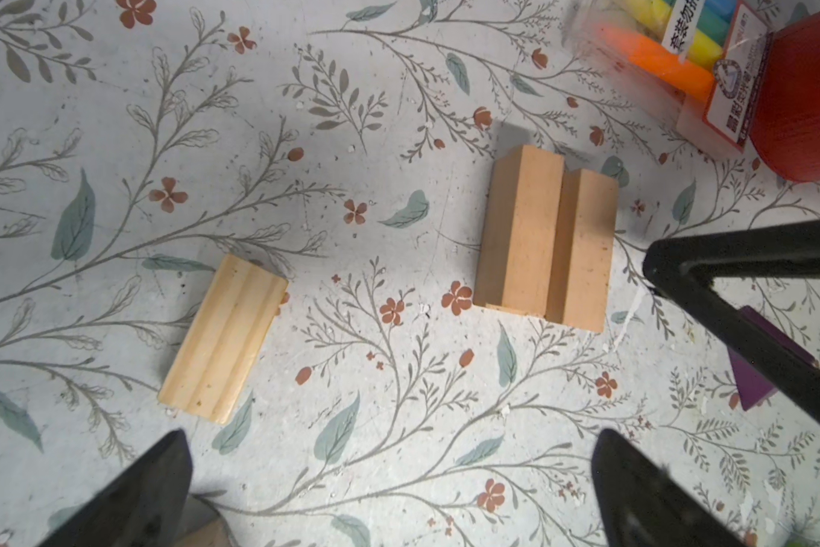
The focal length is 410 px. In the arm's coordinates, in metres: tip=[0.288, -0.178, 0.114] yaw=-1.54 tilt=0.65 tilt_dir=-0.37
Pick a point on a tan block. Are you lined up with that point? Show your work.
Tan block: pixel (512, 278)
Going straight down, the gripper lands at: (325, 366)
Gap right in the image: about 0.083 m
Gap up in the image: about 0.037 m
Image right, in the arm's axes = (cos(yaw), sin(yaw)) = (cos(-1.54), sin(-1.54)) = (0.031, -1.000)
Image up, in the arm's axes = (-sin(yaw), cos(yaw)) = (1.000, 0.031)
Move = gap right * image right + gap up * image up = 0.083 * (0.031, -1.000) + 0.037 * (1.000, 0.031) = (0.040, -0.082) m
New position = tip + move = (0.288, -0.178) + (0.040, -0.082) = (0.328, -0.260) m
Length of the move = sqrt(0.040^2 + (-0.082)^2) = 0.091 m
Lined up (within 0.02 m)? 0.091 >= 0.02, so no
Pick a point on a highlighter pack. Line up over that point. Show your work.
Highlighter pack: pixel (677, 42)
Going straight down, the gripper lands at: (325, 366)
Gap right in the image: about 0.206 m
Gap up in the image: about 0.169 m
Image right, in the arm's axes = (cos(yaw), sin(yaw)) = (cos(-1.54), sin(-1.54)) = (0.031, -1.000)
Image up, in the arm's axes = (-sin(yaw), cos(yaw)) = (1.000, 0.031)
Move = gap right * image right + gap up * image up = 0.206 * (0.031, -1.000) + 0.169 * (1.000, 0.031) = (0.175, -0.201) m
New position = tip + move = (0.288, -0.178) + (0.175, -0.201) = (0.463, -0.379) m
Length of the move = sqrt(0.175^2 + (-0.201)^2) = 0.267 m
Lined up before the move (within 0.02 m)? 0.267 >= 0.02, so no
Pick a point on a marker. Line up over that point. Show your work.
Marker: pixel (693, 79)
Going straight down, the gripper lands at: (325, 366)
Gap right in the image: about 0.224 m
Gap up in the image: about 0.151 m
Image right, in the arm's axes = (cos(yaw), sin(yaw)) = (cos(-1.54), sin(-1.54)) = (0.031, -1.000)
Image up, in the arm's axes = (-sin(yaw), cos(yaw)) = (1.000, 0.031)
Move = gap right * image right + gap up * image up = 0.224 * (0.031, -1.000) + 0.151 * (1.000, 0.031) = (0.158, -0.219) m
New position = tip + move = (0.288, -0.178) + (0.158, -0.219) = (0.446, -0.397) m
Length of the move = sqrt(0.158^2 + (-0.219)^2) = 0.270 m
Lined up before the move (within 0.02 m)? 0.270 >= 0.02, so no
